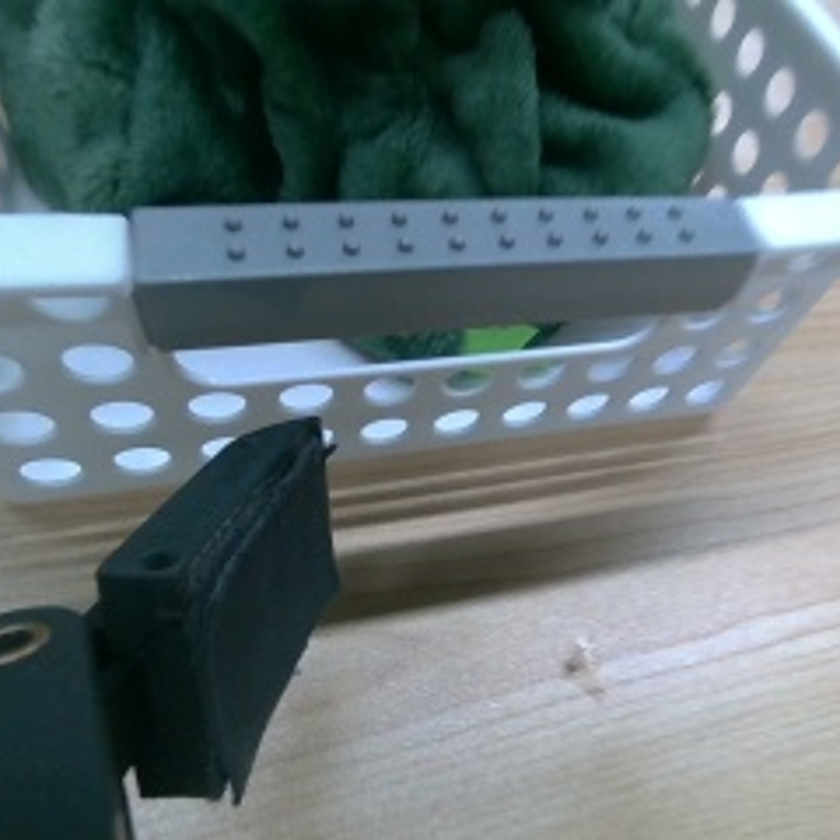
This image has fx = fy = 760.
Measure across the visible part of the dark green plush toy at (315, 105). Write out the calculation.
True size: about 15.2 cm
Edges: (5, 105), (708, 105)
Size in the image = 708 - 5 = 703 px
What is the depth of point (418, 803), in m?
0.128
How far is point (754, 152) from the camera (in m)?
0.165
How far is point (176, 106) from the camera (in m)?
0.137
